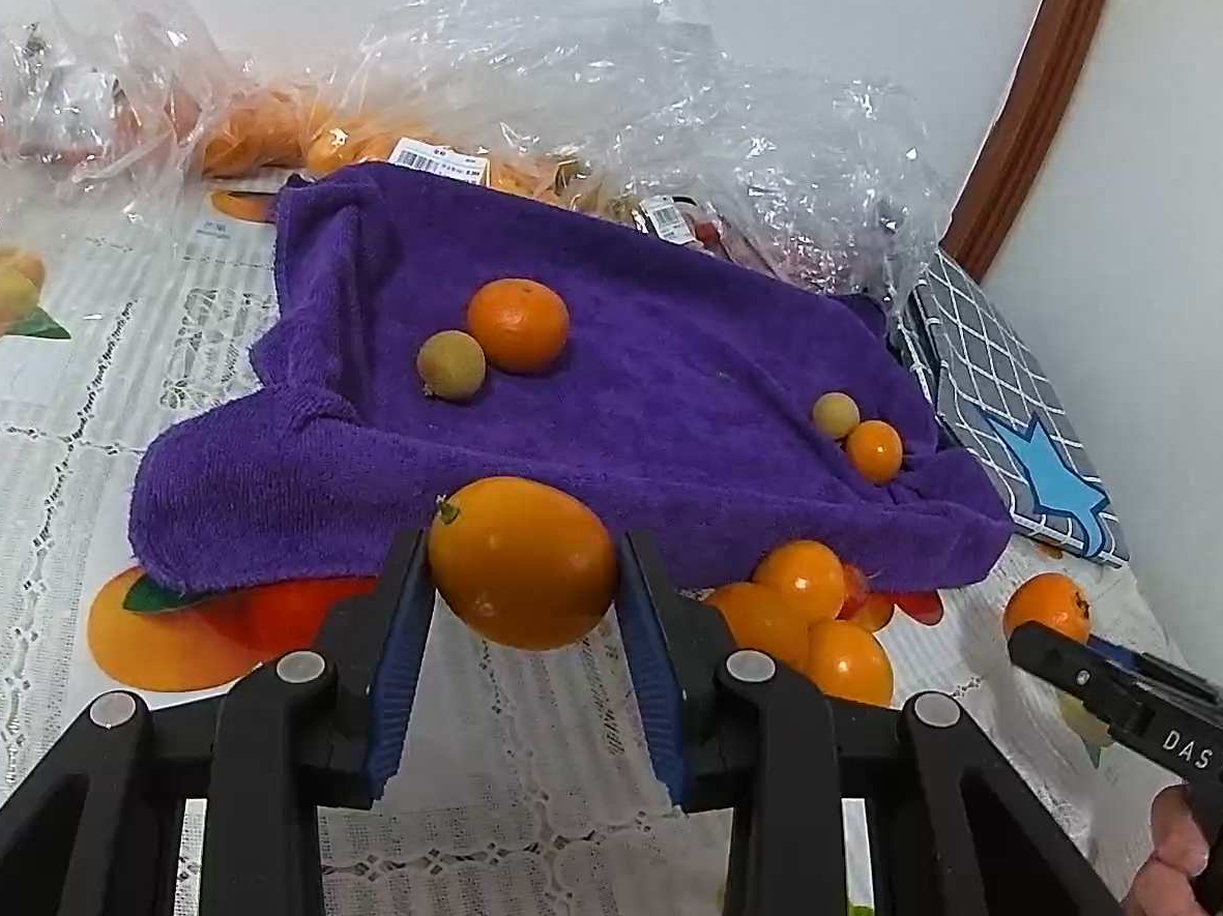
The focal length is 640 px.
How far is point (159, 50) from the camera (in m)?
0.251
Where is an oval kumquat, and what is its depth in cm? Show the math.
Pixel: (521, 562)
Edges: (440, 509), (601, 616)
Apparent size = sqrt((601 - 440)**2 + (616 - 509)**2) = 193 px
Actual size ~ 3.5 cm
Depth = focal length * actual size / apparent size = 640 * 3.5 / 193 = 11.6 cm
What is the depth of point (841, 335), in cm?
38.3
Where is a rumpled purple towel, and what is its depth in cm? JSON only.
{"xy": [638, 371], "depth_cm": 29.6}
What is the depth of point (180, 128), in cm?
26.8
